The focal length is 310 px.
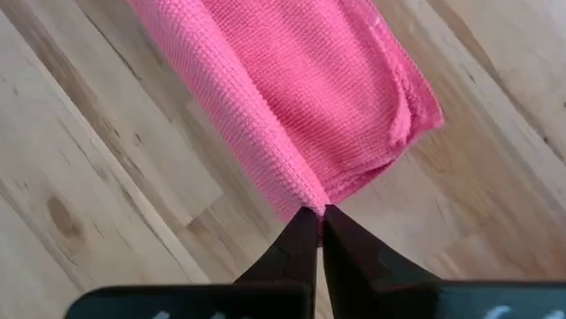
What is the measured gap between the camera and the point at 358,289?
0.062m

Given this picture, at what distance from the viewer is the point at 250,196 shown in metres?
0.167

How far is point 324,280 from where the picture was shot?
0.163m

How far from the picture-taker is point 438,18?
13.0 centimetres

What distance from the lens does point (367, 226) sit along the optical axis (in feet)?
0.500

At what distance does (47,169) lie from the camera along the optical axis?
206 mm

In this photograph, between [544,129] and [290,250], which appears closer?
[290,250]

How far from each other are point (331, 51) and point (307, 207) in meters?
0.076

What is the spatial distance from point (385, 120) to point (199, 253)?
12.7 centimetres

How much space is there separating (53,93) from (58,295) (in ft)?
0.463

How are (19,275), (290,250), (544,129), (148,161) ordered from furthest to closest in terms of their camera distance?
(19,275)
(148,161)
(544,129)
(290,250)

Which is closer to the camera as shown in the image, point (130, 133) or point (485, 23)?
point (485, 23)

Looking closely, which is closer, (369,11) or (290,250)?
(290,250)

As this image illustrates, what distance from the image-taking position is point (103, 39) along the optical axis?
0.178 m

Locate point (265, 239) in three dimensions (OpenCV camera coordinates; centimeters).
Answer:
(-1.0, 4.3, 16.9)

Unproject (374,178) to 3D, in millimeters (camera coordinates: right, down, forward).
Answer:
(43, 9, 144)

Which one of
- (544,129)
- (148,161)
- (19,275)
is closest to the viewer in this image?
(544,129)

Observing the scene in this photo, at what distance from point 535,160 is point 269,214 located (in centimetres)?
12.4

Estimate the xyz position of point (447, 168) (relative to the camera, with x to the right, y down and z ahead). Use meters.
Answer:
(0.074, 0.004, 0.138)

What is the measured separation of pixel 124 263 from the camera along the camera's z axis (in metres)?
0.200

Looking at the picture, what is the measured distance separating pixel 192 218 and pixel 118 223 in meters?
0.054

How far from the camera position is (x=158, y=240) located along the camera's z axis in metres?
0.189

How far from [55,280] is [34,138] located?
0.101 metres
